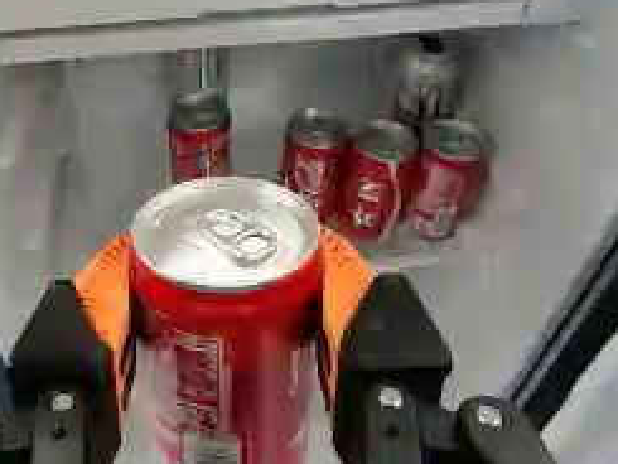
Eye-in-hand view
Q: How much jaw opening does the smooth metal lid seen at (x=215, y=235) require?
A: 54 mm
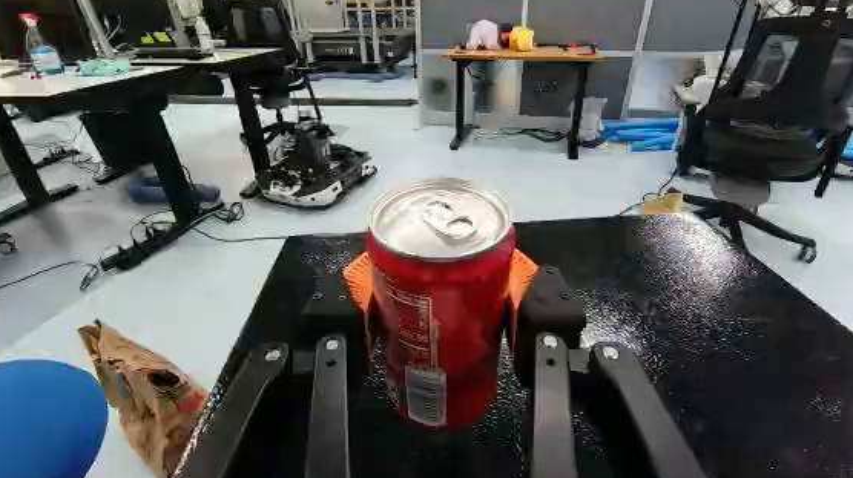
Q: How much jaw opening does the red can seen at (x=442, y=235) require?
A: 51 mm
